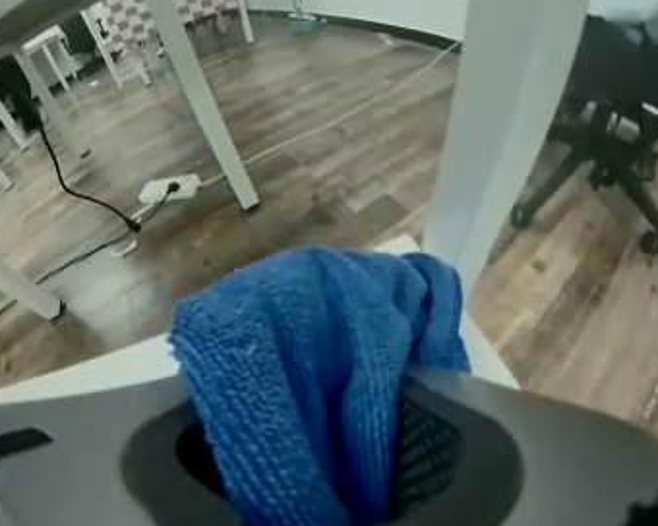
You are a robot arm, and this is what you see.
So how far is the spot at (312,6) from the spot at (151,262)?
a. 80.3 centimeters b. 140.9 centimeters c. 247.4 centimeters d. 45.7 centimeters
c.
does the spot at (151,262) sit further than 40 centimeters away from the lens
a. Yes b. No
a.
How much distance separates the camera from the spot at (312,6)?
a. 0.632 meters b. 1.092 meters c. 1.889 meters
c.
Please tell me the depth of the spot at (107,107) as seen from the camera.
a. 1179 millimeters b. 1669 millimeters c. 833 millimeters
b.
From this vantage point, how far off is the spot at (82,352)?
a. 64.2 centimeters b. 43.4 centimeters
a.
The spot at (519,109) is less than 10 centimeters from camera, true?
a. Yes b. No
a.
